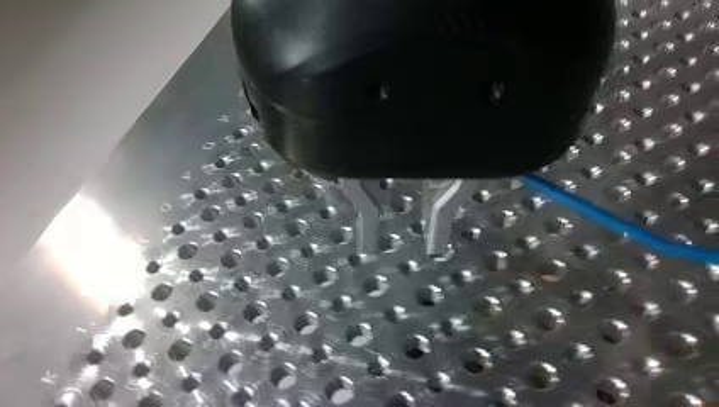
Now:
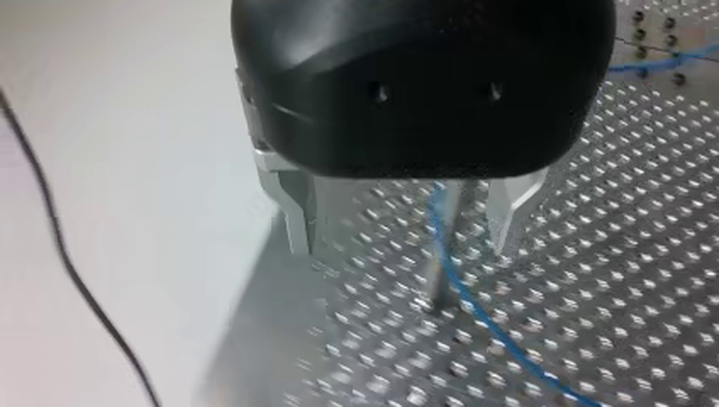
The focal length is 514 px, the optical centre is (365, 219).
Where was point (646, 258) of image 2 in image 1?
[646, 87]
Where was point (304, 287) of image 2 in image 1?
[172, 165]
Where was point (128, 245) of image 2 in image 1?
out of view
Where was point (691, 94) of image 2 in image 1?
out of view
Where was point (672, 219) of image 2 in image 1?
[686, 41]
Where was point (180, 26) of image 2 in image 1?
out of view
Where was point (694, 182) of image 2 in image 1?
out of view
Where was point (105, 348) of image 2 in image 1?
out of view
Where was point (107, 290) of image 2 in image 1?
out of view
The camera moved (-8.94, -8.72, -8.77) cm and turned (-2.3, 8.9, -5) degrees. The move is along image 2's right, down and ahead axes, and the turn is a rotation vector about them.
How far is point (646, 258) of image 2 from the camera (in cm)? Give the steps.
Same point in image 1: (646, 87)
Lens distortion: small
Without the rotation = (646, 87) rotated by (2.3, -8.9, 5) degrees = (562, 95)
Parallax in y = 95 - 258 = -163 px
Pixels from centre = 95 - 219 = -124 px
Depth = (focal length * move down - pixels from centre * move ahead) / parallax = (514 * (-8.72) - (-124) * (-8.77)) / (-163) = (-4482.08 - 1087.48) / (-163) = -5569.56 / (-163) = 34.2 cm
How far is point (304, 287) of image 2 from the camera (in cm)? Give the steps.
Same point in image 1: (172, 165)
Lens distortion: small
Without the rotation = (172, 165) rotated by (2.3, -8.9, 5) degrees = (80, 117)
Parallax in x = 80 - 304 = -224 px
Pixels from centre = 80 - 365 = -285 px
Depth = (focal length * move right - pixels from centre * move ahead) / parallax = (514 * (-8.94) - (-285) * (-8.77)) / (-224) = (-4595.16 - 2499.45) / (-224) = -7094.61 / (-224) = 31.7 cm
